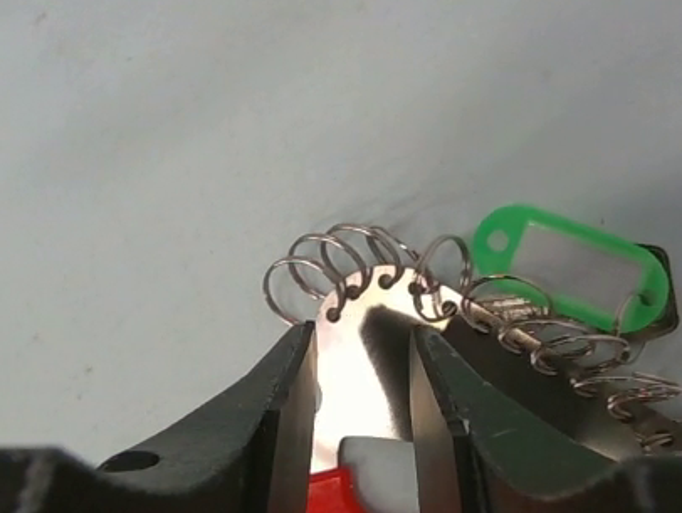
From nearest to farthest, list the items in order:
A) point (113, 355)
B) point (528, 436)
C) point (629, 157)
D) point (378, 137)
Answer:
point (528, 436) → point (629, 157) → point (378, 137) → point (113, 355)

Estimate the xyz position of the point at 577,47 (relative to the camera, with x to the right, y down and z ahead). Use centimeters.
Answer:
(6.1, -5.4, 16.7)

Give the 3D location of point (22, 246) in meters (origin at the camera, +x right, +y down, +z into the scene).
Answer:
(-0.106, -0.003, 0.222)

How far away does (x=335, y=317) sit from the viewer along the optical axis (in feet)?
0.603

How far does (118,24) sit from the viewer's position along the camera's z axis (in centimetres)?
21.4

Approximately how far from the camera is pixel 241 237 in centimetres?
19.5

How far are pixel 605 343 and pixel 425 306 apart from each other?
1.82 inches

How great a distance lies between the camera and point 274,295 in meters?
0.191

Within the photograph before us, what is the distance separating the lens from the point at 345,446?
181 millimetres

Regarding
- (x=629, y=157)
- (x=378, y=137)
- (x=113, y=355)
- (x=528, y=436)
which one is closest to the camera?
(x=528, y=436)

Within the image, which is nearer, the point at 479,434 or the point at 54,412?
the point at 479,434

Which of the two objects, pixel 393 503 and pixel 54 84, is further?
pixel 54 84

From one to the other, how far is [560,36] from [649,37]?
22 mm

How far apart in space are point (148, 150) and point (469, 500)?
0.558 feet

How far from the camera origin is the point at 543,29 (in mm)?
171

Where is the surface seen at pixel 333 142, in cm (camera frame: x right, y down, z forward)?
(-0.2, -3.2, 18.8)

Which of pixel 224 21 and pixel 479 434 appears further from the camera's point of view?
pixel 224 21

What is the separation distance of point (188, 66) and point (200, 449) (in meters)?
0.152

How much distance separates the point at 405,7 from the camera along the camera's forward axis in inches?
7.21

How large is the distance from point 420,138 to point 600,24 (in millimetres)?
54

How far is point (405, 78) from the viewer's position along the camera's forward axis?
0.597 feet

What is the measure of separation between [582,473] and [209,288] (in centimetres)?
14.7

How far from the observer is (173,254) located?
20.3cm
